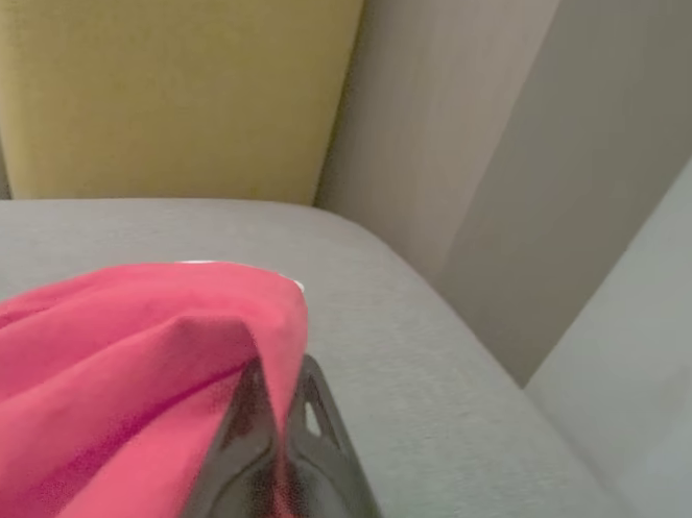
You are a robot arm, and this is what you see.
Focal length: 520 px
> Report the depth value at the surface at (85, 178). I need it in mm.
about 433 millimeters
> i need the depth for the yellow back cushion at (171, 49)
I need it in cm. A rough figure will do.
about 40 centimeters
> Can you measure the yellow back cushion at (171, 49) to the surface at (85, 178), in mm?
about 131 millimeters
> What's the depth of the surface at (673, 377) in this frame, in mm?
about 476 millimeters
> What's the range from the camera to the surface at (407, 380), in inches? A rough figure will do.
about 11 inches
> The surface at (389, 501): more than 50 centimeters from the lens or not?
no
